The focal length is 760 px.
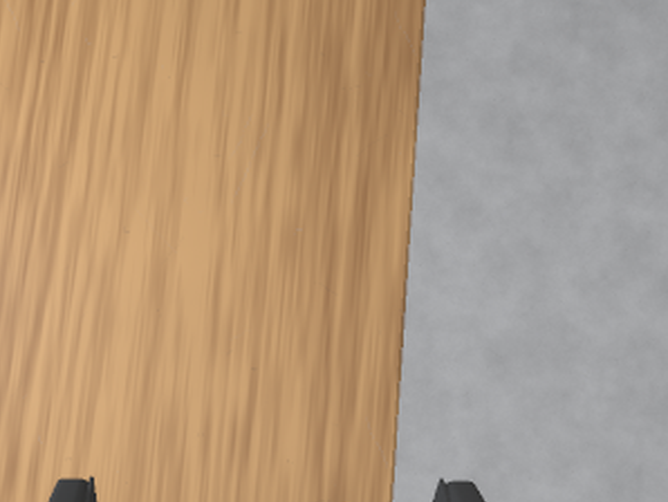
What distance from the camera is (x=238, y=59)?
0.429 metres

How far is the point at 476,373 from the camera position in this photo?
1.219 metres

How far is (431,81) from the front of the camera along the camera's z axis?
1.306m

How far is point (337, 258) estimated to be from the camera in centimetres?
41.2

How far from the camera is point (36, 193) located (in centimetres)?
40.5

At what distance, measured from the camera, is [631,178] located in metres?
1.300

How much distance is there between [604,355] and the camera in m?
1.241
